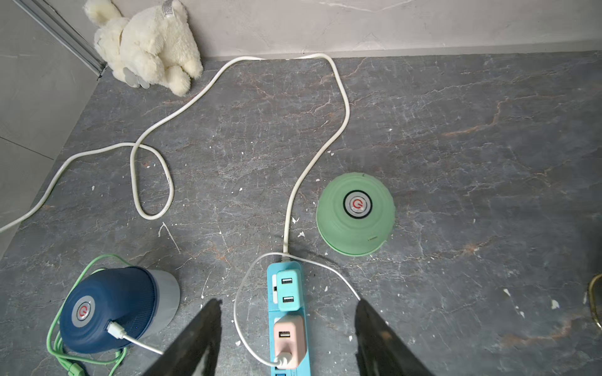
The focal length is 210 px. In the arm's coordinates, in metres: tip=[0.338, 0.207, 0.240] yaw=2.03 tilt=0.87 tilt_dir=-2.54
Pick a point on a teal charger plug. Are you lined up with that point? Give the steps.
Teal charger plug: pixel (289, 290)
Where the gripper would land if lowered vertically: (317, 291)
Offset right in the image ≈ -0.027 m
Offset up in the image ≈ 0.003 m
Image right, in the arm's axes = (cos(yaw), sin(yaw)) = (cos(2.03), sin(2.03)) = (-0.443, 0.896)
Image up, in the arm's axes = (-sin(yaw), cos(yaw)) = (-0.896, -0.443)
Move = offset right × image right + offset up × image up = -0.027 × (-0.443, 0.896) + 0.003 × (-0.896, -0.443) = (0.009, -0.026) m
New position = tip + move = (0.338, 0.207) + (0.009, -0.026) = (0.347, 0.181) m
Length of the move = √(0.009² + (-0.026)²) = 0.028 m
Lined up (within 0.02 m)? 0.028 ≥ 0.02, so no
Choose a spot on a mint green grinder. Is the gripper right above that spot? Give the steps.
Mint green grinder: pixel (356, 206)
Where the gripper would land if lowered vertically: (317, 291)
Offset right in the image ≈ 0.050 m
Offset up in the image ≈ 0.078 m
Image right, in the arm's axes = (cos(yaw), sin(yaw)) = (cos(2.03), sin(2.03)) = (-0.443, 0.896)
Image up, in the arm's axes = (-sin(yaw), cos(yaw)) = (-0.896, -0.443)
Move = offset right × image right + offset up × image up = 0.050 × (-0.443, 0.896) + 0.078 × (-0.896, -0.443) = (-0.092, 0.010) m
New position = tip + move = (0.338, 0.207) + (-0.092, 0.010) = (0.246, 0.217) m
Length of the move = √((-0.092)² + 0.010²) = 0.093 m
Lined up (within 0.02 m)? 0.093 ≥ 0.02, so no
